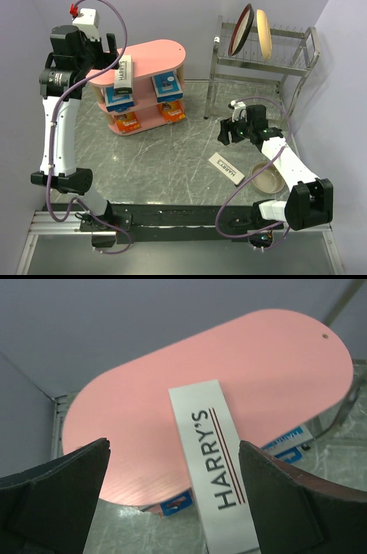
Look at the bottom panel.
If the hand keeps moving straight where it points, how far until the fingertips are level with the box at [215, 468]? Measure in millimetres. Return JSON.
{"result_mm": 16}

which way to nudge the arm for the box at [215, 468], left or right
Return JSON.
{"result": "right"}

